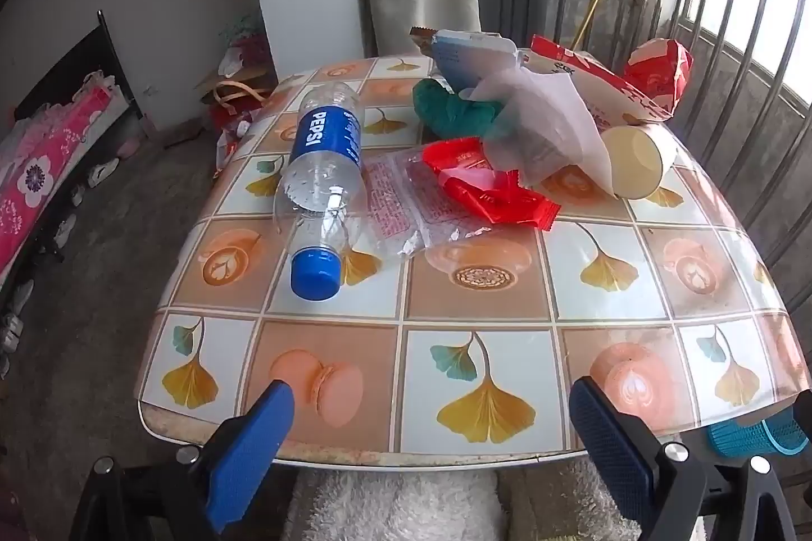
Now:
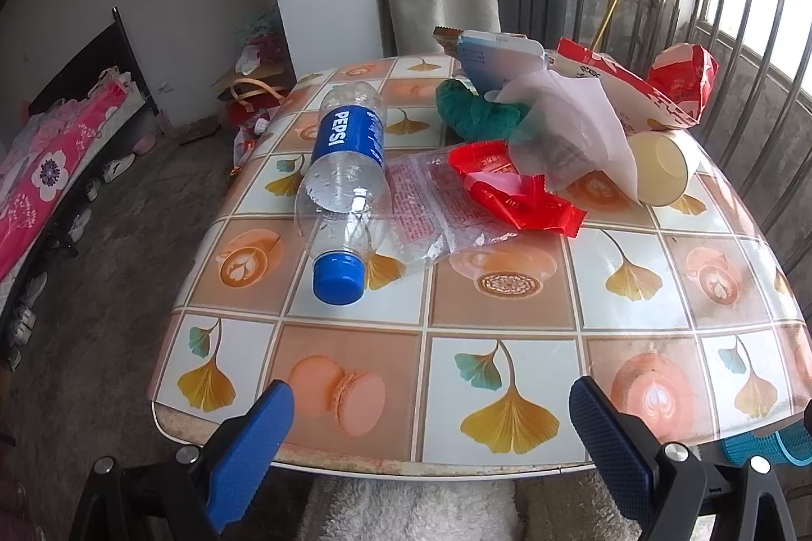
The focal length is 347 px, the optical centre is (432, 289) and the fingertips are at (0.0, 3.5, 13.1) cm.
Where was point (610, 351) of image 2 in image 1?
[587, 341]
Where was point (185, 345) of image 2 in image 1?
[169, 343]
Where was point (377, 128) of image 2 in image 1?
[354, 128]
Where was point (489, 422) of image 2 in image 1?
[466, 412]
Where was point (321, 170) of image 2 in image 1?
[298, 169]
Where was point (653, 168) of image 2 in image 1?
[630, 162]
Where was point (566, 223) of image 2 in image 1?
[541, 217]
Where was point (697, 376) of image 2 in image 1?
[675, 365]
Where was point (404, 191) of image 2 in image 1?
[380, 188]
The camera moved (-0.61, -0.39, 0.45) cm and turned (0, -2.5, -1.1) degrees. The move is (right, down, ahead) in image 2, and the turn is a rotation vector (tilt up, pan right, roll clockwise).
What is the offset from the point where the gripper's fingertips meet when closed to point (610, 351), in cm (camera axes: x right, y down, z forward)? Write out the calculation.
Match in image 1: (587, 341)
Lens distortion: too large to triangulate
Depth by eye ≈ 19.7 cm
Right of the camera ≈ 11.3 cm
Down from the camera ≈ 3.9 cm
Offset = (right, down, depth) - fingertips = (11.3, 3.9, 19.7) - (0.0, 3.5, 13.1) = (11.3, 0.4, 6.6) cm
If I closed now, would that point be between the fingertips? no
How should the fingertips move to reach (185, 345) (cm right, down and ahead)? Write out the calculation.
Match in image 1: (169, 343)
Lens distortion: too large to triangulate
Depth by eye ≈ 20.7 cm
Right of the camera ≈ -18.4 cm
Down from the camera ≈ 4.1 cm
Offset = (right, down, depth) - fingertips = (-18.4, 4.1, 20.7) - (0.0, 3.5, 13.1) = (-18.4, 0.6, 7.6) cm
If I closed now, would that point be between the fingertips? no
